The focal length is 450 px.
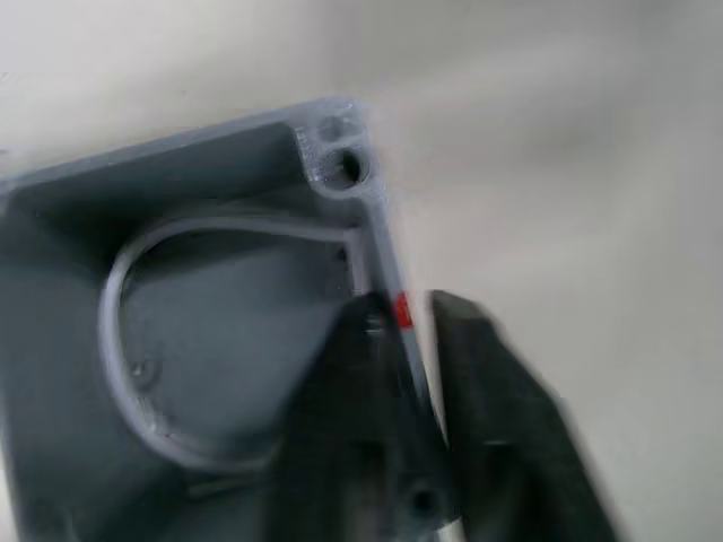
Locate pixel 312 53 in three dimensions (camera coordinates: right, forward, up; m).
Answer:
(-0.013, 0.110, 0.054)

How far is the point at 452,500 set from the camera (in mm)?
69

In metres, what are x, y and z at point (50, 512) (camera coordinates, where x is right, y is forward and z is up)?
(-0.053, 0.074, -0.041)

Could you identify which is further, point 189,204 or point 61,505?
point 189,204

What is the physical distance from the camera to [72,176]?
0.075 metres

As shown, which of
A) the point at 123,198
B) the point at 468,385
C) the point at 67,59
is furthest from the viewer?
the point at 67,59

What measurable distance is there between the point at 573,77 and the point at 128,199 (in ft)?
0.371

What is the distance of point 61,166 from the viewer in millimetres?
76

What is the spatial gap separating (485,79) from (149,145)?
3.32 inches

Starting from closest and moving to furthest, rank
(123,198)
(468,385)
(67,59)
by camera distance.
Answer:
(468,385) → (123,198) → (67,59)

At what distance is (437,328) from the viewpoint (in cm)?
8.1

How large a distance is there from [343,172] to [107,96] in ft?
0.230

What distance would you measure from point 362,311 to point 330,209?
0.021m

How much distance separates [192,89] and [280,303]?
56 mm

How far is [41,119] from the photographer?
0.106m

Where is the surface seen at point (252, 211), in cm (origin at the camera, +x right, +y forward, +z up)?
(-2.6, 10.4, 1.4)

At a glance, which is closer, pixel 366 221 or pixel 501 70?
pixel 366 221

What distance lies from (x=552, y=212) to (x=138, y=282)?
104 millimetres

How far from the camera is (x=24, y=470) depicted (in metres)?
0.073

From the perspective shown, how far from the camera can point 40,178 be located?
2.96 inches

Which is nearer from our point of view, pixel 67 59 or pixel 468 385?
pixel 468 385

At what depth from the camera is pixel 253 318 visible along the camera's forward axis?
10.6cm

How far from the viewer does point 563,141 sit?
0.115 metres
